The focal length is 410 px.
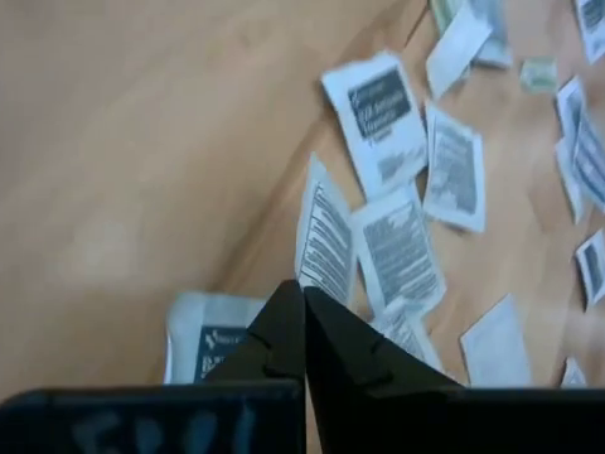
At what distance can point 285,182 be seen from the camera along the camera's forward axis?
0.146m

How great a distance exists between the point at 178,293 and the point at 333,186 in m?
0.074

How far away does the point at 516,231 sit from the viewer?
0.256 m

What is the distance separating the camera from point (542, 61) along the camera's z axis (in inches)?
11.70

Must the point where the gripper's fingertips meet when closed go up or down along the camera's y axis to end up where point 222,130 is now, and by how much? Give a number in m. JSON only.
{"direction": "up", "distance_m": 0.051}

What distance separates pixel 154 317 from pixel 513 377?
0.217m

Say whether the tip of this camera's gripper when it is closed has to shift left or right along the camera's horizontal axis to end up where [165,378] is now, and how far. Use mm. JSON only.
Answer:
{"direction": "left", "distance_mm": 40}

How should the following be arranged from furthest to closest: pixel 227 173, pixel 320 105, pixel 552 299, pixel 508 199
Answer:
pixel 552 299 > pixel 508 199 > pixel 320 105 > pixel 227 173

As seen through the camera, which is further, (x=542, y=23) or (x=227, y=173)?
(x=542, y=23)

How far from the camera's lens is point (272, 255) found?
0.461 ft

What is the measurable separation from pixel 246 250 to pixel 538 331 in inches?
8.71

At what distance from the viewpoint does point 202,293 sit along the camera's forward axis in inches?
4.85

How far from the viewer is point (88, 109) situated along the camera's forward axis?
10.5 cm

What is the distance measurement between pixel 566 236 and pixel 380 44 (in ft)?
0.697

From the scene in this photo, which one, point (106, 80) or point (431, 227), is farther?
point (431, 227)

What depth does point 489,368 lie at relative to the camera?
226 millimetres

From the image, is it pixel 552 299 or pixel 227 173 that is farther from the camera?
pixel 552 299

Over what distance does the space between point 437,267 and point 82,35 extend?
0.170 meters

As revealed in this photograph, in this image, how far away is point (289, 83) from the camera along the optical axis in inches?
5.90

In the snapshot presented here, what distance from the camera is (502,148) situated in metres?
0.251

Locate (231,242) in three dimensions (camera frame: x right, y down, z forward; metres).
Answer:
(-0.023, 0.005, 0.130)

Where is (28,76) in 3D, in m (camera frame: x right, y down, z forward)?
(-0.069, -0.038, 0.096)

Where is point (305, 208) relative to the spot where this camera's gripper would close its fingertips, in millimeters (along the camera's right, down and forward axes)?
(0, -27, 41)

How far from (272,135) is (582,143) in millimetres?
297

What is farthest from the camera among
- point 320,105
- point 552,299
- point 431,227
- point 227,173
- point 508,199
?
point 552,299

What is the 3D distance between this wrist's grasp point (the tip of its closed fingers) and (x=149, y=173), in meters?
0.058

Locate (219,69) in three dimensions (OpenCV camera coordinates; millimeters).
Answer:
(-27, -51, 132)
